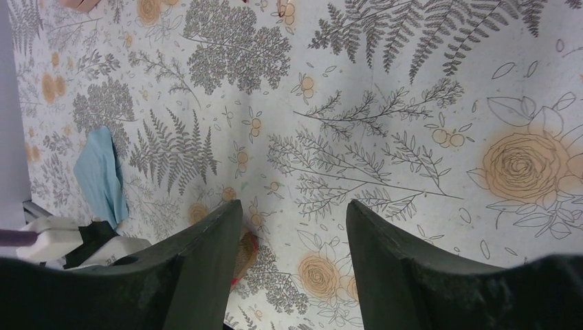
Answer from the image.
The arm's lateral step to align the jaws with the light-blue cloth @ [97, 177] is 282 millimeters to the left.
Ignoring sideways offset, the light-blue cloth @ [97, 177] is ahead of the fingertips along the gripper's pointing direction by 180 millimeters.
